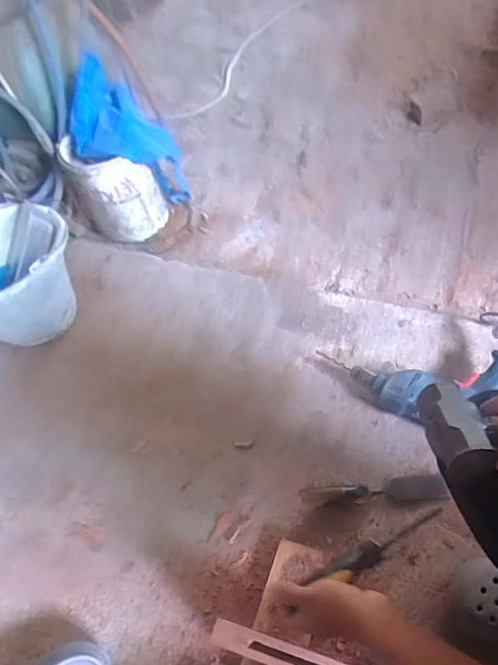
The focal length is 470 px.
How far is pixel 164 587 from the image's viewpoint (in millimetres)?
680

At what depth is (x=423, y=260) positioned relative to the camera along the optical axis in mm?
1070

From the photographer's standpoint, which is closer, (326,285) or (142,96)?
(326,285)

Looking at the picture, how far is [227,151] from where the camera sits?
4.727 feet

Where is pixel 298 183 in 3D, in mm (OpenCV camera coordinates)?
(142, -371, 1330)

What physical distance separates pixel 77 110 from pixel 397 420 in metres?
0.927

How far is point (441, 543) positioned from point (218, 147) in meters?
1.202

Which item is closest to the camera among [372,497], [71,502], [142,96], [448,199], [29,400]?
[372,497]

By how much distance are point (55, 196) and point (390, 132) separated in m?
0.907

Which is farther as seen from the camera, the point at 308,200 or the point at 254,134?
the point at 254,134

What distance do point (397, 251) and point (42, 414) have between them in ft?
2.665

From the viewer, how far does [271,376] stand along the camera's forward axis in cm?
89.4

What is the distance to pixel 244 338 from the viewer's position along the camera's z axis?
95.9 cm

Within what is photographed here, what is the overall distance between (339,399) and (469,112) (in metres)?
0.989

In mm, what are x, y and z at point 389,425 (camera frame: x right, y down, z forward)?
(246, 161, 782)

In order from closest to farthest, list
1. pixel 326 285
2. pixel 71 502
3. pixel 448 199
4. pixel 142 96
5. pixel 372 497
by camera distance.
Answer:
1. pixel 372 497
2. pixel 71 502
3. pixel 326 285
4. pixel 448 199
5. pixel 142 96

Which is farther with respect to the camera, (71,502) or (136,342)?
(136,342)

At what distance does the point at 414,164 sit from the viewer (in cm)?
127.9

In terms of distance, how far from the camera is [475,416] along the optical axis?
343 millimetres

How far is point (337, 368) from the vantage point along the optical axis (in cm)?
85.7

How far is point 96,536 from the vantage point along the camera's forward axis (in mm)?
750

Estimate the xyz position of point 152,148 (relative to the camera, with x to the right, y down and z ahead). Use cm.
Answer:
(-19.0, -37.3, 115.8)

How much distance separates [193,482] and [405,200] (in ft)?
2.805
